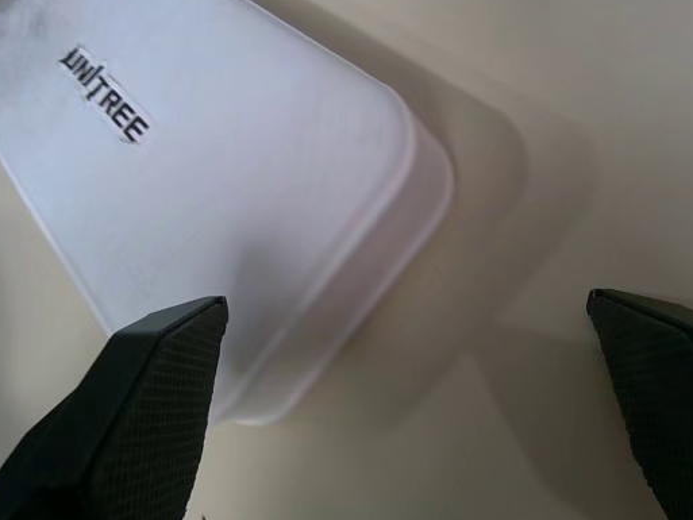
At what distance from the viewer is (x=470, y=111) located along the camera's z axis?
12.0 cm

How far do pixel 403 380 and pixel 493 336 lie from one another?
22mm

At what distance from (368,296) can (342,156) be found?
3.1 cm

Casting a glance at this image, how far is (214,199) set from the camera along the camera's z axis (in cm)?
12.0

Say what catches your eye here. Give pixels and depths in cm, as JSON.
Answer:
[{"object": "box", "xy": [201, 170], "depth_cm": 12.4}]

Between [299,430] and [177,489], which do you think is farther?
[299,430]

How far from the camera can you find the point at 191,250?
0.119 m

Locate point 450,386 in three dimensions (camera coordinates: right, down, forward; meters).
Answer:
(0.021, 0.026, 0.107)

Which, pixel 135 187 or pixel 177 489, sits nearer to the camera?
pixel 177 489

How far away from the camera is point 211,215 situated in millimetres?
119

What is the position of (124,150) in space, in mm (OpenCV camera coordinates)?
(-58, -29, 142)

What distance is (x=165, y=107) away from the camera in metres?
0.139

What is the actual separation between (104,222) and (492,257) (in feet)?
0.314

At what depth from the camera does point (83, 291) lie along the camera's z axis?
13.4 centimetres

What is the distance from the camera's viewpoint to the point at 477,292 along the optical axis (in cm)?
10.9

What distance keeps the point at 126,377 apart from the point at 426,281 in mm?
67

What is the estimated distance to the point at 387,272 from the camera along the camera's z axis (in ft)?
0.380

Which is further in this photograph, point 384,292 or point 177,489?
point 384,292
